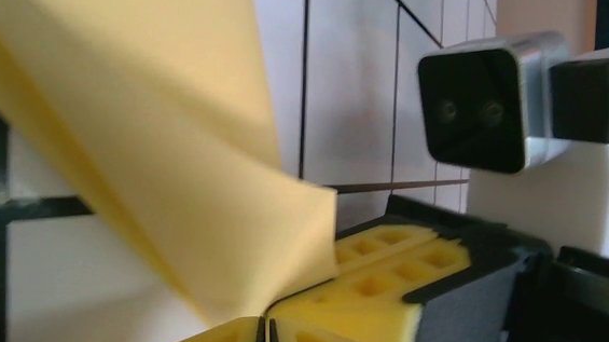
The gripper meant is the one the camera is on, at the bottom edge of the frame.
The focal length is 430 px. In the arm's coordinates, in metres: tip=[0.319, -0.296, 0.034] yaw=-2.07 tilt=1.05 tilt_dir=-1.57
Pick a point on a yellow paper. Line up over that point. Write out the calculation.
Yellow paper: pixel (116, 50)
Spot straight below the gripper: (194, 317)
Gap right in the picture ≈ -0.021 m
Gap up in the picture ≈ 0.061 m
Picture right, in the arm's axes = (cos(yaw), sin(yaw)) = (cos(-2.07), sin(-2.07)) = (-0.479, -0.878)
Picture up, in the arm's axes = (-sin(yaw), cos(yaw)) = (0.878, -0.479)
Move = gap right · picture right + gap up · picture up = -0.021 · (-0.479, -0.878) + 0.061 · (0.878, -0.479) = (0.064, -0.011) m
New position = tip + move = (0.319, -0.296) + (0.064, -0.011) = (0.383, -0.307) m
Length of the move = √(0.064² + (-0.011)²) = 0.065 m
Lined up to begin with (within 0.02 m)? 0.065 ≥ 0.02, so no
